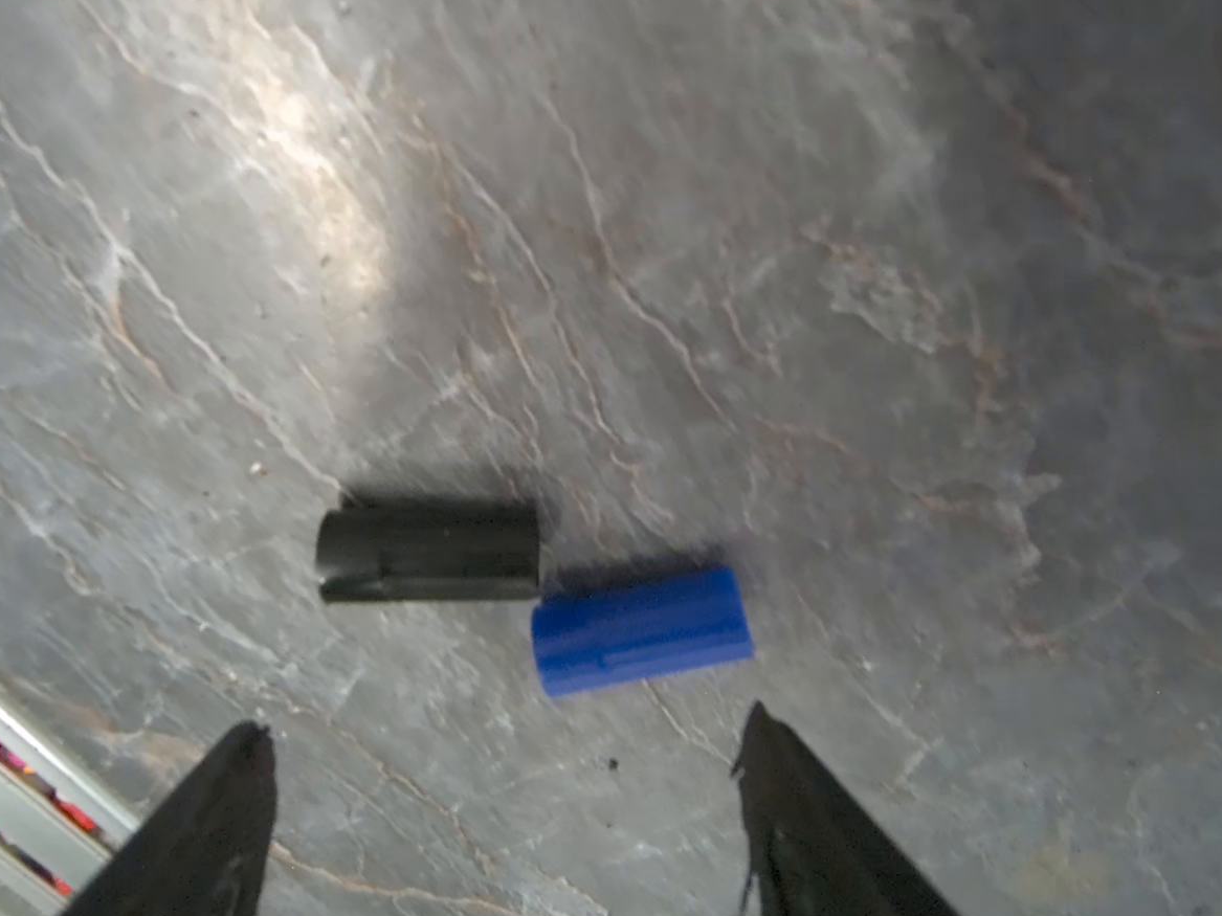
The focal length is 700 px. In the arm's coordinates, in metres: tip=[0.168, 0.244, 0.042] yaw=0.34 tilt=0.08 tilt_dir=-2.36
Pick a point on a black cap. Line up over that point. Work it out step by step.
Black cap: pixel (429, 550)
Going straight down, the gripper lands at: (509, 621)
Error right in the picture ≈ -0.013 m
Error up in the picture ≈ 0.012 m
Picture right, in the arm's axes = (cos(yaw), sin(yaw)) = (cos(0.34), sin(0.34)) = (0.943, 0.333)
Picture up, in the arm's axes = (-sin(yaw), cos(yaw)) = (-0.333, 0.943)
Move = error right · picture right + error up · picture up = -0.013 · (0.943, 0.333) + 0.012 · (-0.333, 0.943) = (-0.016, 0.007) m
Target = tip + move = (0.168, 0.244) + (-0.016, 0.007) = (0.152, 0.251) m
Length of the move = √((-0.016)² + 0.007²) = 0.017 m
Lined up before moving (within 0.02 m)? 0.017 < 0.02, so yes
